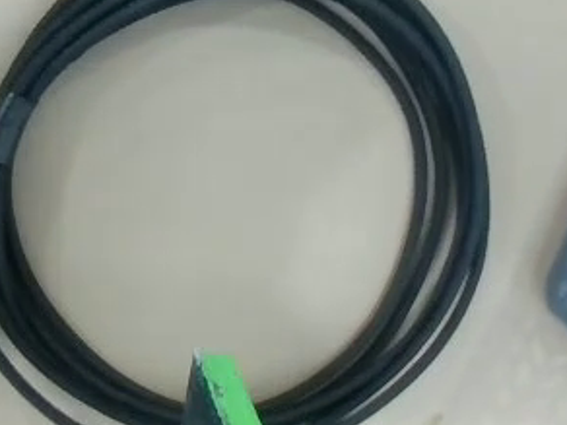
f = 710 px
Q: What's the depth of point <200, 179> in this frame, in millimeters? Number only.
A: 220
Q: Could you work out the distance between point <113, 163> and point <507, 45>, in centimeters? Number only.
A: 12.2
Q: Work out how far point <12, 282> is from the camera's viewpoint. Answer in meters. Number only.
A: 0.196
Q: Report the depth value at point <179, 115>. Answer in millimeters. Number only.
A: 214
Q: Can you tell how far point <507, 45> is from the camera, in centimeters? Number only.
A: 19.2
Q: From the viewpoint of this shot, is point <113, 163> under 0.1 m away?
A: No.
